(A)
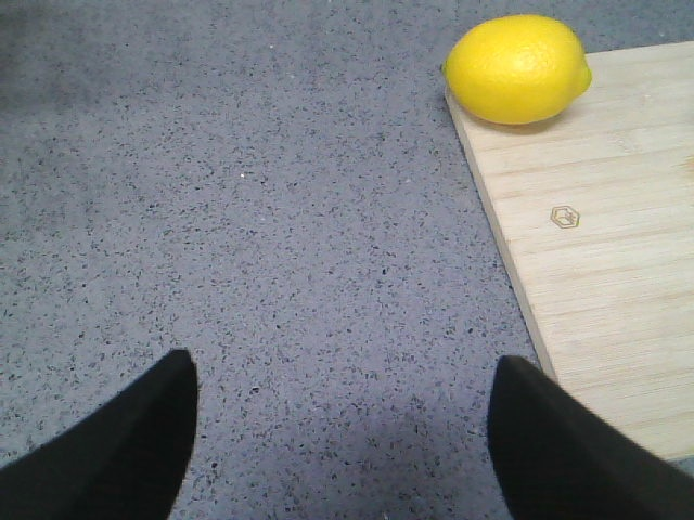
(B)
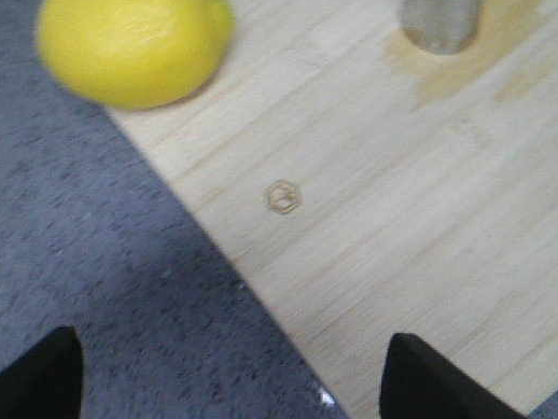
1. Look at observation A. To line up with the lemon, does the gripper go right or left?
Right.
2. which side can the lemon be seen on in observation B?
Left.
